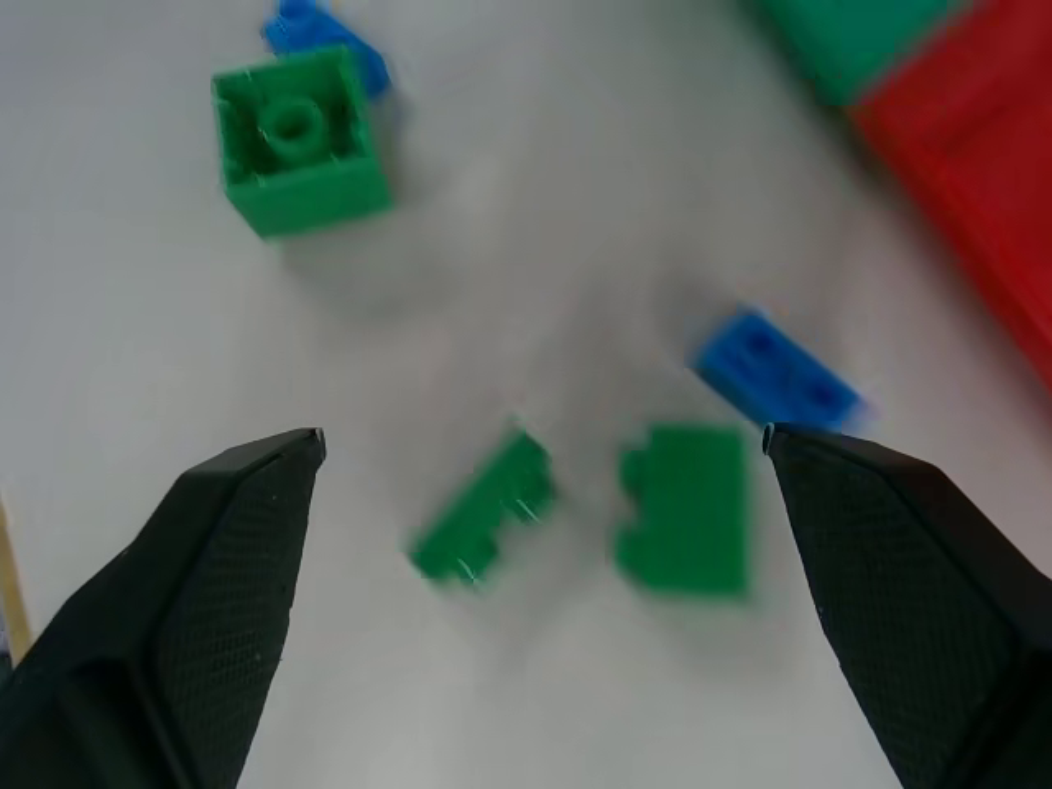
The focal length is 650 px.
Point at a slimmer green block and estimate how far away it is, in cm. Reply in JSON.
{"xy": [484, 503], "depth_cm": 12.9}
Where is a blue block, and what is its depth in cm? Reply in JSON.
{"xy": [773, 372], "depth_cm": 13.7}
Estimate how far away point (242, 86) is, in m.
0.144
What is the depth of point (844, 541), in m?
0.082
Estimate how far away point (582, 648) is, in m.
0.137
